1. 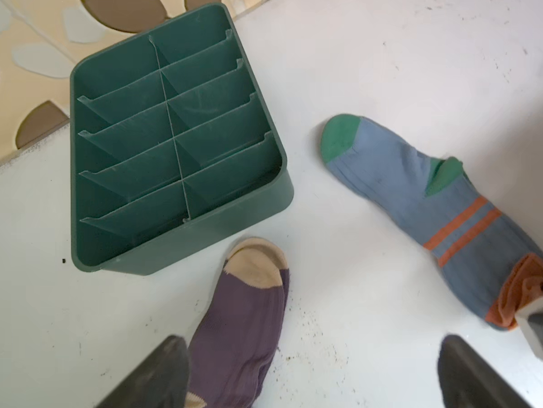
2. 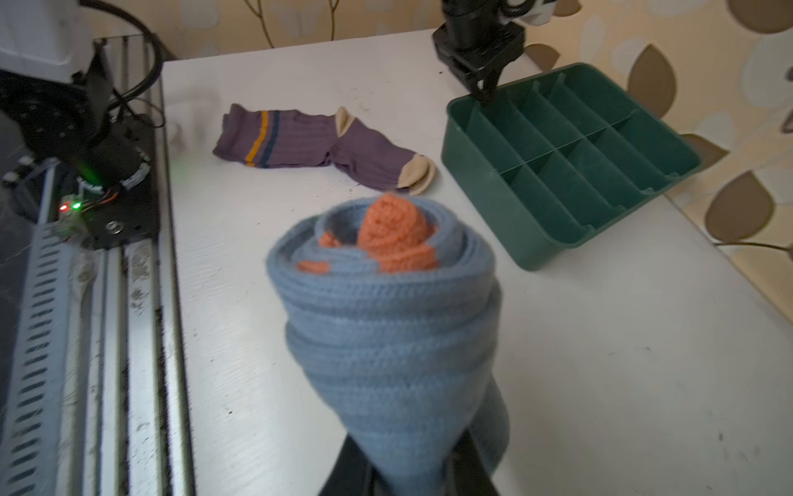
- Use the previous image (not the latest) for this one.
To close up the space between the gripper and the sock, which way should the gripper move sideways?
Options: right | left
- right
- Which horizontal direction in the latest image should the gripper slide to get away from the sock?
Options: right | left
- right
